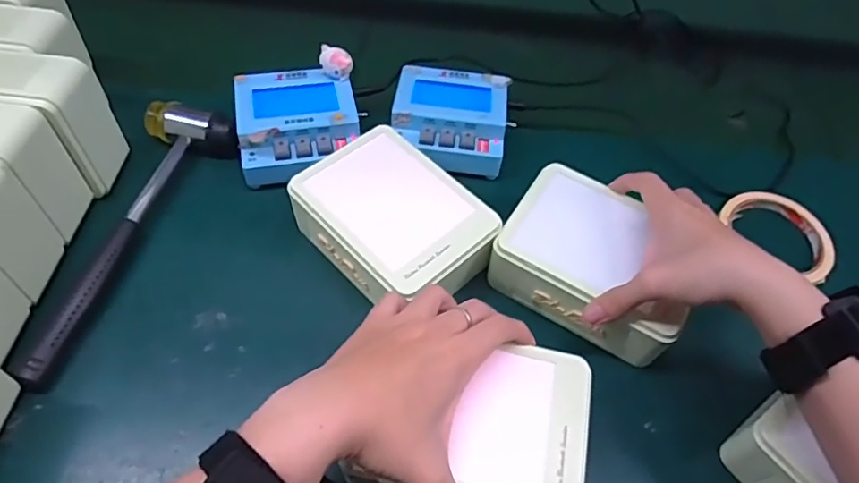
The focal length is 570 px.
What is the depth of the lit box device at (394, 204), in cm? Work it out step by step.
Endpoints: (326, 156), (459, 289)
True span ~ 14.6 cm
Span in pixels = sqrt((459 - 326)**2 + (289 - 156)**2) = 188 px
Distance from the camera = focal length * true span / span in pixels = 570 * 14.6 / 188 = 44.3 cm
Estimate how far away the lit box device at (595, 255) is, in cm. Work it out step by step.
Endpoints: (508, 217), (687, 316)
True span ~ 15.5 cm
Span in pixels = sqrt((687 - 508)**2 + (316 - 217)**2) = 205 px
Distance from the camera = focal length * true span / span in pixels = 570 * 15.5 / 205 = 43.1 cm
